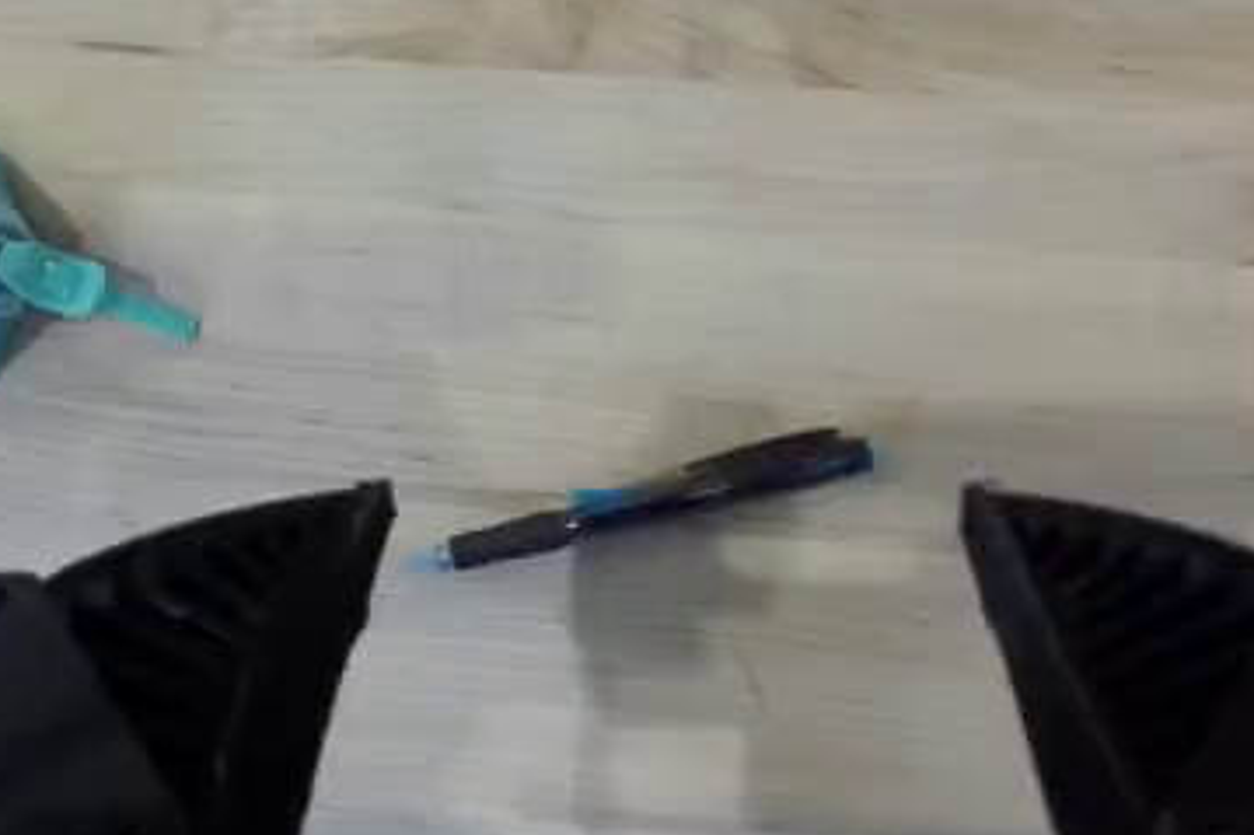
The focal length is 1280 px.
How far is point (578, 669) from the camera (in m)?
0.385
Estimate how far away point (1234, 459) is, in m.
0.370
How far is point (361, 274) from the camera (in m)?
0.399
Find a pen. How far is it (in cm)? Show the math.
Pixel: (815, 455)
Endpoints: (412, 557), (862, 444)
Span in pixels = sqrt((862 - 412)**2 + (557 - 444)**2) = 464 px
True span ~ 14.1 cm
Depth = focal length * true span / span in pixels = 1280 * 14.1 / 464 = 38.9 cm
